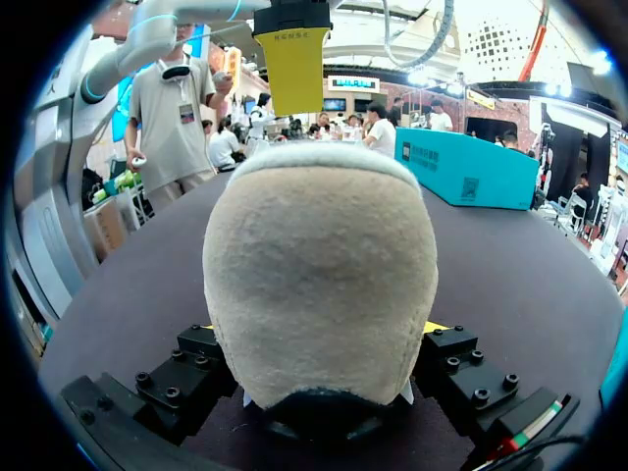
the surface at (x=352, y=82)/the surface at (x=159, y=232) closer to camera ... the surface at (x=159, y=232)
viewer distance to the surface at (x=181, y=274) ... 18.7 centimeters
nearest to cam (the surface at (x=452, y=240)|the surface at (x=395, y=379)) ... the surface at (x=395, y=379)
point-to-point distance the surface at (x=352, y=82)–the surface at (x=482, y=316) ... 673.9 centimeters
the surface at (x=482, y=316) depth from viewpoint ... 13.1 centimeters
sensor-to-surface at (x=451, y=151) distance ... 31.7 centimeters
